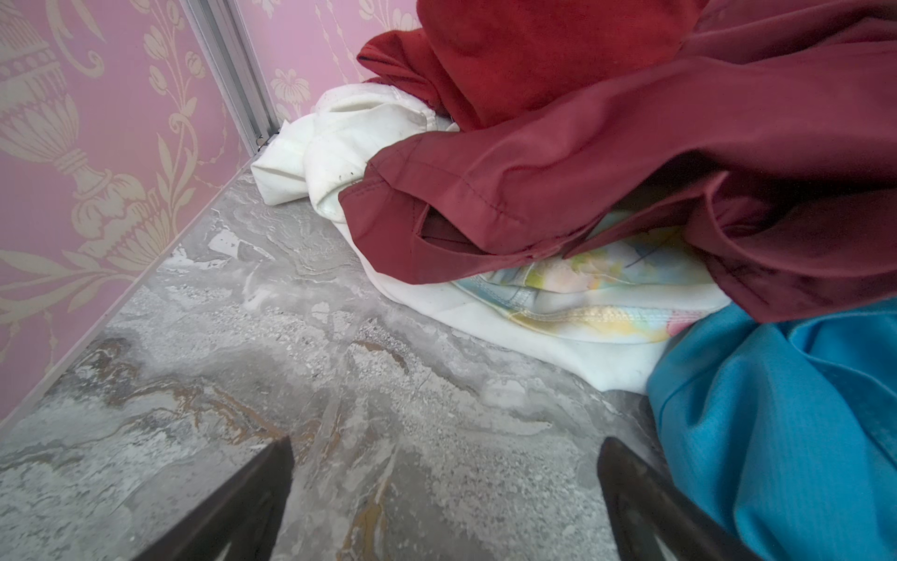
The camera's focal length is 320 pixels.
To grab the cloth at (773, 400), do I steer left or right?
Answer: right
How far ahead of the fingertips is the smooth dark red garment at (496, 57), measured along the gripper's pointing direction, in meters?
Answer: 0.143
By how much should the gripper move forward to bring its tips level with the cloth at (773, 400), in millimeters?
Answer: 20
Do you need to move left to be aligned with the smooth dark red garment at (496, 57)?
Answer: Nope
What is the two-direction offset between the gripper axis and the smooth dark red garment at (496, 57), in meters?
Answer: right: 0.031 / up: 0.110
